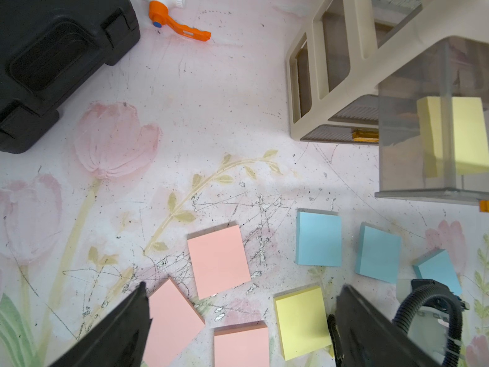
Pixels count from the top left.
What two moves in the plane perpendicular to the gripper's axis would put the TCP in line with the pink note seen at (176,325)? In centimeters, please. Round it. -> 9 cm to the left, 19 cm down
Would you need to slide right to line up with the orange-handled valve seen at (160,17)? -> nope
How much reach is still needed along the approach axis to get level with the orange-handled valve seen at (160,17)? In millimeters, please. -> 325 mm
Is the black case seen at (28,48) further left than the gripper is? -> yep
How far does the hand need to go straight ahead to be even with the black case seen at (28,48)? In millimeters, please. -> 209 mm
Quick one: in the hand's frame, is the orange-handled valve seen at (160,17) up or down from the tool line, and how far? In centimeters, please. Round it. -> 15 cm up
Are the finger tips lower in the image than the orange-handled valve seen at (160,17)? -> yep
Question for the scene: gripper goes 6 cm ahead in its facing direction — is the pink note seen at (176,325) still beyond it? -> yep
